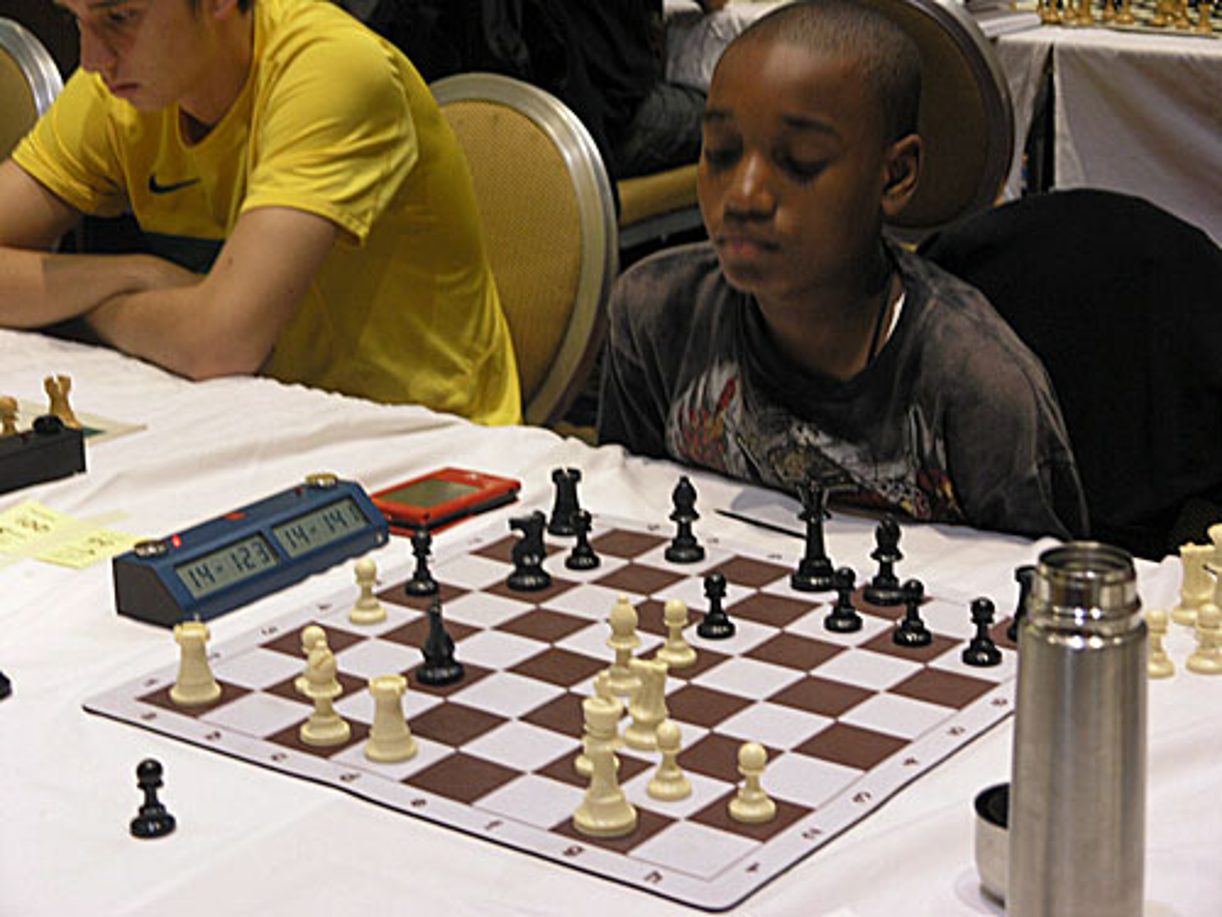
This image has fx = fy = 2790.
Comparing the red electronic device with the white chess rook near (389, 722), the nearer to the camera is the white chess rook.
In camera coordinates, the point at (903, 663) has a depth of 2.08m.
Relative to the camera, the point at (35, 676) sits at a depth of 2.11m.
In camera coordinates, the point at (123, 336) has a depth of 3.07m.
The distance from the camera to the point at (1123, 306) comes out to 2.68m.
